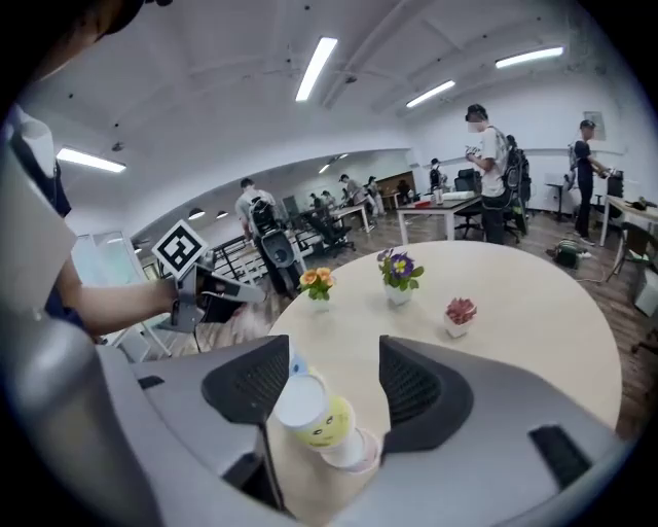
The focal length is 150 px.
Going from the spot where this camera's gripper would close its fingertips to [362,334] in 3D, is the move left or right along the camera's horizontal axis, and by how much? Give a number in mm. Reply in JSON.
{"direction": "right", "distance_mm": 79}

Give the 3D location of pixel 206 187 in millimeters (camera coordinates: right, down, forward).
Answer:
(-2544, -1473, 2417)

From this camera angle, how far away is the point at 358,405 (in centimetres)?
21.0

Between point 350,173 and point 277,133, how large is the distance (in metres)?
2.817

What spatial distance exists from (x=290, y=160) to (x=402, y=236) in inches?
110.15

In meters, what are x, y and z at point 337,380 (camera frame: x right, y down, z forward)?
(0.008, 0.236, 0.266)

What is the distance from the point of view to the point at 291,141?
9.285 ft

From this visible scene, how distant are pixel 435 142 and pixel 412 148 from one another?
2.794ft

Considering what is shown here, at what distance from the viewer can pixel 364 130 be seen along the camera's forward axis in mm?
3363

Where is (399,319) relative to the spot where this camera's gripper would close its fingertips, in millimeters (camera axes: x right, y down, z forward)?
(176, 96, 262)

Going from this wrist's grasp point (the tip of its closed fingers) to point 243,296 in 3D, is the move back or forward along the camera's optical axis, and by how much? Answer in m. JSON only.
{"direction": "forward", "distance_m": 0.118}

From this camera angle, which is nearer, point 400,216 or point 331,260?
point 400,216

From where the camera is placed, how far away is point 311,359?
13.00 inches

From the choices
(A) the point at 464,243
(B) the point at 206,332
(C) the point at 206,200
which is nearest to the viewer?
(A) the point at 464,243

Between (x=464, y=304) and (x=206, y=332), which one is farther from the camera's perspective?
(x=206, y=332)

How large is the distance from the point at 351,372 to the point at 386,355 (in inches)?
10.22

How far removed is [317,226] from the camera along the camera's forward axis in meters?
2.973

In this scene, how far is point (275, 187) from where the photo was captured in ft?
13.858

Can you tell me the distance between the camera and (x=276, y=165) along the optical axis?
113.16 inches

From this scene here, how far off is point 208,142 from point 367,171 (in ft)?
15.328

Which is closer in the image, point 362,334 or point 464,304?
point 464,304

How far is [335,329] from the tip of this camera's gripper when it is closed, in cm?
32.5

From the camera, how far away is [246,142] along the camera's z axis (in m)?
2.475

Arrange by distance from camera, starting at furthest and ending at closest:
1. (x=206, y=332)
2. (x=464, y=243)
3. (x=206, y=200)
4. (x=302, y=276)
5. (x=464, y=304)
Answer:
(x=206, y=200) > (x=206, y=332) > (x=464, y=243) > (x=302, y=276) > (x=464, y=304)

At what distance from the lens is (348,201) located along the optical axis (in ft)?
14.385

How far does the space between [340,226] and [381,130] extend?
3235 mm

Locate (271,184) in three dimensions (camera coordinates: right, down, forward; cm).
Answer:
(-182.9, -227.9, 415.9)
